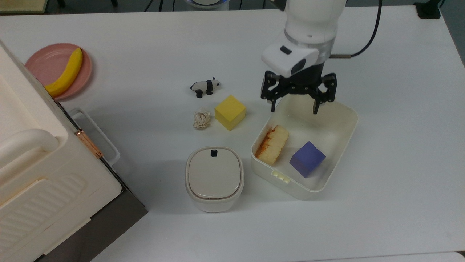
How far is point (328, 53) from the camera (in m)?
0.562
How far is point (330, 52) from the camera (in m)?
0.562
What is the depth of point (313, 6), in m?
0.474
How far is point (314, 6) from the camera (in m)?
0.474
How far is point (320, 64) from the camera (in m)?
0.584
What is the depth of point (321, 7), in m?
0.473
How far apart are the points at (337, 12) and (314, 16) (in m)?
0.035
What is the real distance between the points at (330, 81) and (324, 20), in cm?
17.1
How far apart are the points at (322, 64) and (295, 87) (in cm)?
7.6
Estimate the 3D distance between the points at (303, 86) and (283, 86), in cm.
3.9
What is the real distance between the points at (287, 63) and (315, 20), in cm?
7.7
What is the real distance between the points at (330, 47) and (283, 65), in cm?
8.9
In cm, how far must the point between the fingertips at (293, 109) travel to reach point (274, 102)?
5.8
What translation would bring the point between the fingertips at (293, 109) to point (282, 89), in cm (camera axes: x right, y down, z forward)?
-3.1, -4.0, -4.4
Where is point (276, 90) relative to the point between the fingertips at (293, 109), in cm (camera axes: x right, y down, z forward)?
-4.3, -4.0, -3.5
